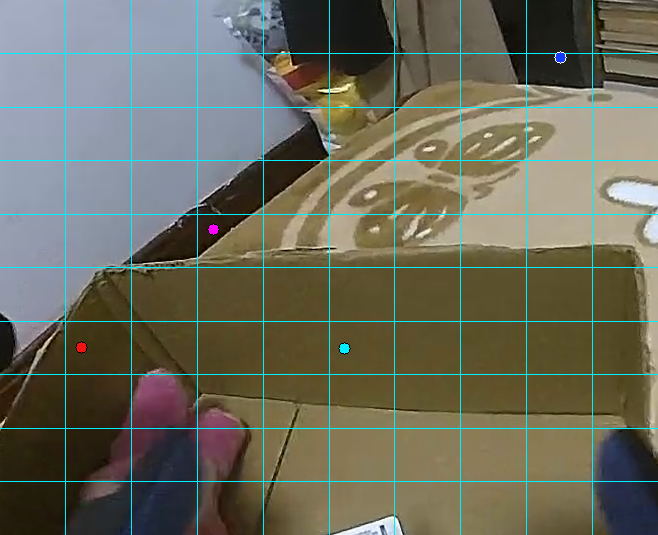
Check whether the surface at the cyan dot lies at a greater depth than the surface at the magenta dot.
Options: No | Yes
No
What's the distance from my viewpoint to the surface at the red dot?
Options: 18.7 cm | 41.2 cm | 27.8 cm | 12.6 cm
27.8 cm
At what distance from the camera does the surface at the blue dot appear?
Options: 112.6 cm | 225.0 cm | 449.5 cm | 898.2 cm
112.6 cm
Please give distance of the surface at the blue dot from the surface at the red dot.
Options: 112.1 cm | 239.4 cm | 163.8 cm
112.1 cm
